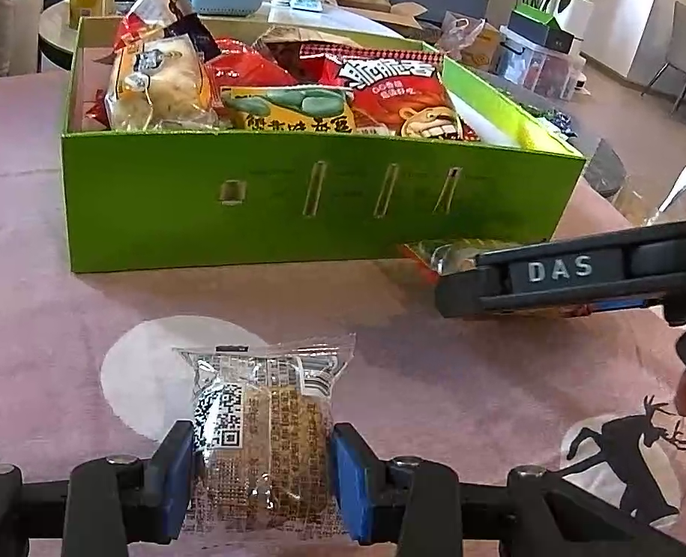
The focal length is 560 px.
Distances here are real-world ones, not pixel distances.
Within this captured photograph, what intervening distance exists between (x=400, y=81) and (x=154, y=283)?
0.569 feet

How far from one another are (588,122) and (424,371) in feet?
9.68

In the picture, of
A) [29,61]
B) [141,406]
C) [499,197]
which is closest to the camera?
[141,406]

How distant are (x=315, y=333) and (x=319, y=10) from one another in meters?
1.16

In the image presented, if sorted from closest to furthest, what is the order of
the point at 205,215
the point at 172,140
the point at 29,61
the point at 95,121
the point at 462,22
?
1. the point at 172,140
2. the point at 205,215
3. the point at 95,121
4. the point at 29,61
5. the point at 462,22

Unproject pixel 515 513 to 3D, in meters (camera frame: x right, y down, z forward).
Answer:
(0.031, 0.039, 0.087)

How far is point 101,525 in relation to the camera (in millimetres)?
73

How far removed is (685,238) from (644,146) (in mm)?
3178

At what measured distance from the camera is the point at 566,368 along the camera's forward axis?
0.849 ft

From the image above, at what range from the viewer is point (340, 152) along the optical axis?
0.24 meters

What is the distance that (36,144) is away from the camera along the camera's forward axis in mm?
310

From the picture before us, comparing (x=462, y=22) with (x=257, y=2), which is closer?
(x=257, y=2)

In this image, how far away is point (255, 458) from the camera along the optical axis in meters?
0.13

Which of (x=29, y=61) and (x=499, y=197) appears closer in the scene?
(x=499, y=197)

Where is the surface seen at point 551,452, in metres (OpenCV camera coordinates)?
(0.088, 0.070, 0.215)

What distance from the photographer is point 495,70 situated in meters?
2.76

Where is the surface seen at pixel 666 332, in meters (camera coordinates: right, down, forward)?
(0.205, 0.030, 0.310)

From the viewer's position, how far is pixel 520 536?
82 millimetres

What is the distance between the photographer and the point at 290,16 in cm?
112.8

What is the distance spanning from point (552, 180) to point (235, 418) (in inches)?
9.38

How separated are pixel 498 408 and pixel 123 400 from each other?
15.1 cm

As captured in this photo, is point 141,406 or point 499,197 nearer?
point 141,406

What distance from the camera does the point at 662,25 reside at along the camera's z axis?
11.947ft
